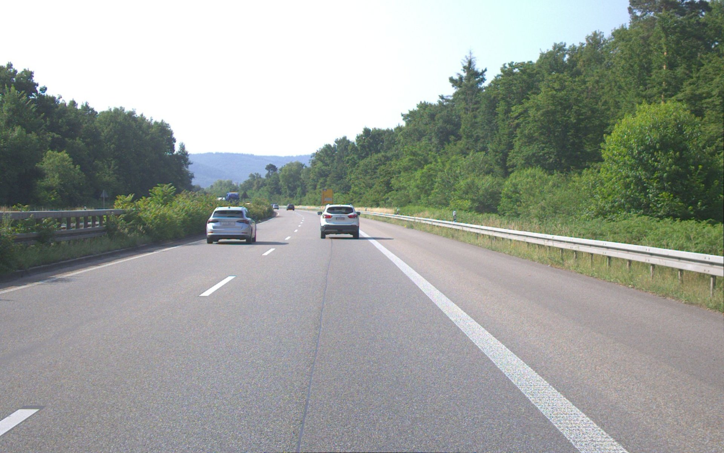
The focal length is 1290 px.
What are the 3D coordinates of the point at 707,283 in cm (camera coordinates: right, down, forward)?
(574, 101, 2132)

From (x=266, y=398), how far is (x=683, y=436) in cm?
331

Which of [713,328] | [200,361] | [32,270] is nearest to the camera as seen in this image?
[200,361]

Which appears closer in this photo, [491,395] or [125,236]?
[491,395]

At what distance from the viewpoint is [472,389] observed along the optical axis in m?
11.0

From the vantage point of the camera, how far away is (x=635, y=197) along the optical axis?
3844 cm

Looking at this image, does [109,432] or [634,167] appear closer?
[109,432]

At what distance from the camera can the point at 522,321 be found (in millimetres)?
17400

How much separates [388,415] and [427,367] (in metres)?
2.60

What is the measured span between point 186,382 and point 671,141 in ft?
95.0

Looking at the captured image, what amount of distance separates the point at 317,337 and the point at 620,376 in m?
4.28

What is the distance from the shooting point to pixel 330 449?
8268mm

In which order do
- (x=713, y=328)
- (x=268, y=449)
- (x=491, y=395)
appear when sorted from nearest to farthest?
(x=268, y=449) < (x=491, y=395) < (x=713, y=328)

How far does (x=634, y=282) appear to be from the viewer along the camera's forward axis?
25.3 metres

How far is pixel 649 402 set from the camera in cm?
1029

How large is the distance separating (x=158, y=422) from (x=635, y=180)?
104 feet

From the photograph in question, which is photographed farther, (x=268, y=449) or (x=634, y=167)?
(x=634, y=167)

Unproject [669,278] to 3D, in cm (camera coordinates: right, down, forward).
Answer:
(558, 102, 2326)

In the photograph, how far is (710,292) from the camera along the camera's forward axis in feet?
67.6

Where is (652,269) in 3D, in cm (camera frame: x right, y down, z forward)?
(581, 94, 2564)

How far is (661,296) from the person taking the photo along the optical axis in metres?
22.4

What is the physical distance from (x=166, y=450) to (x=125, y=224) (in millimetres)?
34679

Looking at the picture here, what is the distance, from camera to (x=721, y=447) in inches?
329
